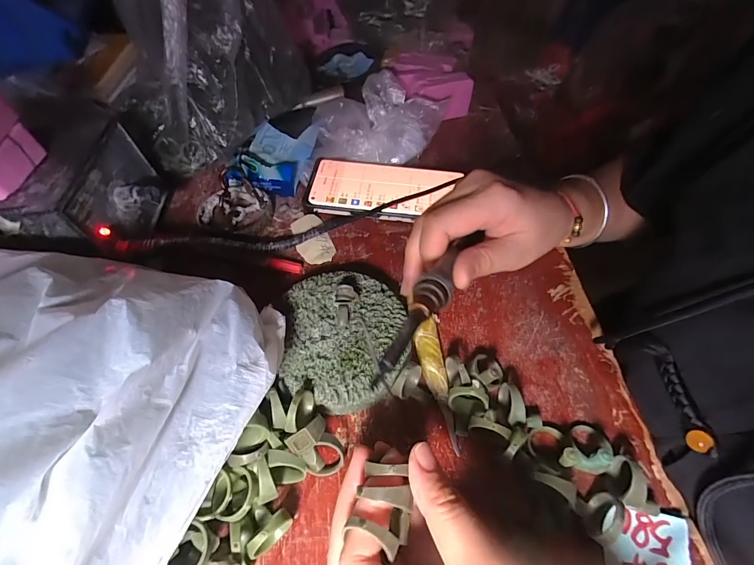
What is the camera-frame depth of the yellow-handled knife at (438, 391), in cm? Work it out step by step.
Edge pixels: (430, 317), (456, 455)
Actual size parallel to the image plane ≈ 9.8 cm
Apparent size = √((456 - 430)² + (455 - 317)²) = 140 px
Focal length ≈ 350 px
Depth = focal length × actual size / apparent size = 350 × 9.8 / 140 = 24.5 cm
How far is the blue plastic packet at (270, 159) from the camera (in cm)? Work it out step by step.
Edge pixels: (311, 124), (281, 196)
Actual size parallel to the image plane ≈ 8.1 cm
Apparent size = √((311 - 281)² + (196 - 124)²) = 78 px
Depth = focal length × actual size / apparent size = 350 × 8.1 / 78 = 36.3 cm
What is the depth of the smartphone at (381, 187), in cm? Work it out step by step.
Edge pixels: (310, 177), (450, 191)
Actual size parallel to the image plane ≈ 14.2 cm
Apparent size = √((450 - 310)² + (191 - 177)²) = 141 px
Depth = focal length × actual size / apparent size = 350 × 14.2 / 141 = 35.2 cm
